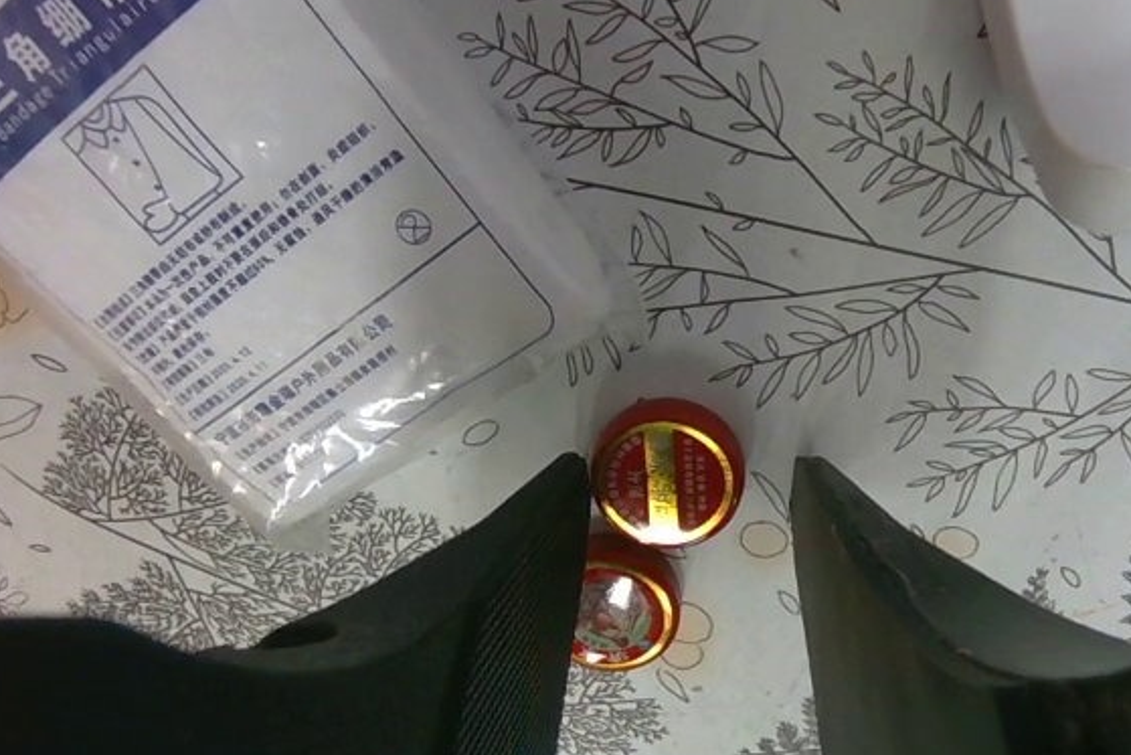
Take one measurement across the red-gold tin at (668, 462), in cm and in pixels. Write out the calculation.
Actual size ≈ 2.6 cm
Opposite edges: (668, 399), (668, 545)
Size in pixels = 545 - 399 = 146 px
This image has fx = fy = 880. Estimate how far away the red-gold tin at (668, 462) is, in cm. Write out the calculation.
Depth = focal length · actual size / size in pixels = 880 · 2.6 / 146 = 15.7 cm
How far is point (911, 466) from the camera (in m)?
0.150
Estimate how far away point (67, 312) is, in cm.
12.2
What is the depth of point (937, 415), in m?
0.146
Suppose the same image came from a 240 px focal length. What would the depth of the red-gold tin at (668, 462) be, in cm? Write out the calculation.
Depth = focal length · actual size / size in pixels = 240 · 2.6 / 146 = 4.3 cm
